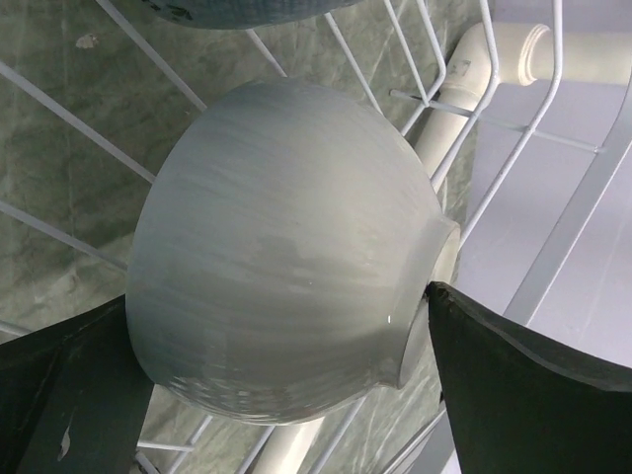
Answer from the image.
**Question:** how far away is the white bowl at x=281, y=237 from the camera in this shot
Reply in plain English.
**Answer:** I'd estimate 0.099 m.

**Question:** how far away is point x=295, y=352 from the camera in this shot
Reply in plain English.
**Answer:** I'd estimate 0.102 m.

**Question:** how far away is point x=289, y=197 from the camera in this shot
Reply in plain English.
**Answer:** I'd estimate 0.100 m.

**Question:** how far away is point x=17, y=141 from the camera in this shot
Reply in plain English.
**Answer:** I'd estimate 0.132 m.

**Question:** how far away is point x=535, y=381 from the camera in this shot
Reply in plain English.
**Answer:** I'd estimate 0.075 m.

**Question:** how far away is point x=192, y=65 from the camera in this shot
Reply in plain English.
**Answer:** I'd estimate 0.161 m.

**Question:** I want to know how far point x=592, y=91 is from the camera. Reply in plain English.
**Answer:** Roughly 0.287 m.

